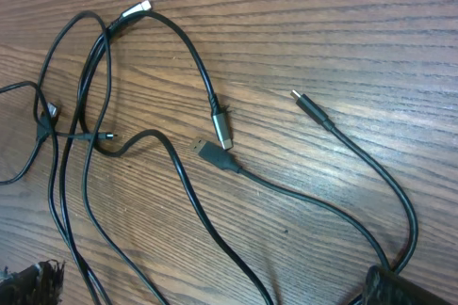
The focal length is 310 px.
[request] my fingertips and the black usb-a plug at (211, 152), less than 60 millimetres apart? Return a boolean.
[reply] False
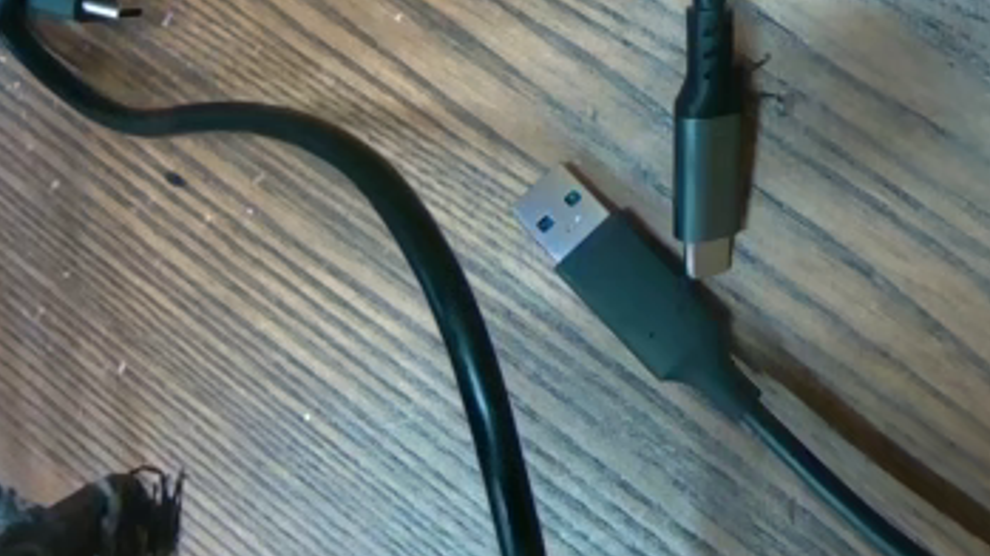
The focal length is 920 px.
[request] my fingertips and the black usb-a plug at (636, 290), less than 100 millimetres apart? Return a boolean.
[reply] True
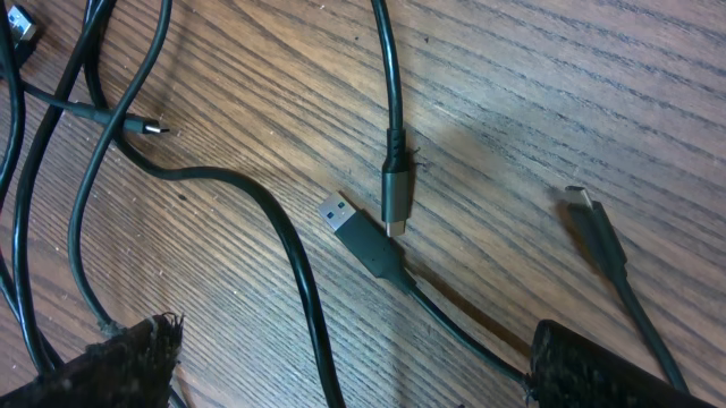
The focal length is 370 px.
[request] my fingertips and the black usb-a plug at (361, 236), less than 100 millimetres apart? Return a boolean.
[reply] True
